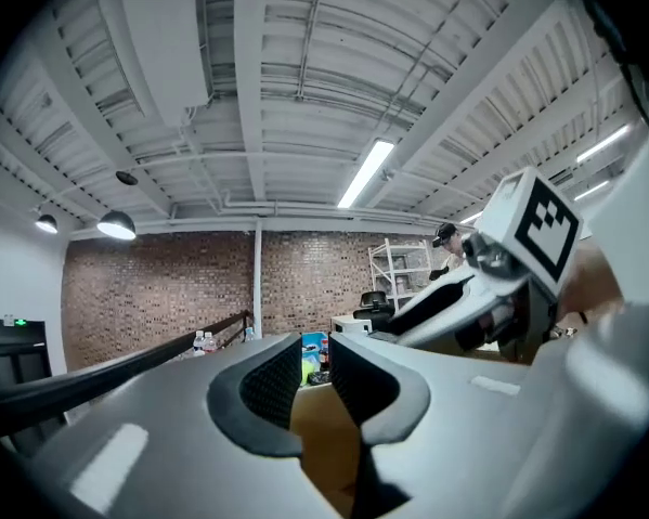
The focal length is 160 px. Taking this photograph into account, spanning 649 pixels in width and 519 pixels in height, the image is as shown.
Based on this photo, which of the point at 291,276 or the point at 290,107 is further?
the point at 291,276

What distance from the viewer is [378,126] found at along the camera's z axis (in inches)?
60.05

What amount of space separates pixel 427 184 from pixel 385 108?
195.6 cm

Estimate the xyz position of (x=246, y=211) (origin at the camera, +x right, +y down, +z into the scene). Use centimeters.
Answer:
(-126.7, -77.3, 242.9)

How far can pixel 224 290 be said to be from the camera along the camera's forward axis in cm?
242.5

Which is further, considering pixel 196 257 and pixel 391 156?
pixel 196 257

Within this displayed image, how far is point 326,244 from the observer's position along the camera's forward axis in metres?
3.082

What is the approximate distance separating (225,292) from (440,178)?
14.139 feet

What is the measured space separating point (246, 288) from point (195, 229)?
1.452 metres

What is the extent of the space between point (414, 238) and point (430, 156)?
2.127m

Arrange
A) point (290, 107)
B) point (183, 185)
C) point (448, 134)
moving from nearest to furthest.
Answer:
1. point (290, 107)
2. point (448, 134)
3. point (183, 185)

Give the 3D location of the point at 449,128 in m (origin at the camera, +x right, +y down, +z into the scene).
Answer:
(1.309, -1.340, 1.166)

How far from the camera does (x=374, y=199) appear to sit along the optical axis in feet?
8.514

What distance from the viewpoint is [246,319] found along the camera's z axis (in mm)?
2329

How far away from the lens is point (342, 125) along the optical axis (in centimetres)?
152.5

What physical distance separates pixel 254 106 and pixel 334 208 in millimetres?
1763

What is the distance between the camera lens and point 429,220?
3511 mm

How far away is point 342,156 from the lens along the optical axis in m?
2.006

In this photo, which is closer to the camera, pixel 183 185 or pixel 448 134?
pixel 448 134

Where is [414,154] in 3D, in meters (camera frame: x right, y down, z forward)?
(1.070, -1.226, 1.582)

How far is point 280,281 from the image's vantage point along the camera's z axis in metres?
2.700

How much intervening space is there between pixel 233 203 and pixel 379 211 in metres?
2.535

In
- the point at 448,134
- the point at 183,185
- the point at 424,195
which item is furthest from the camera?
the point at 424,195
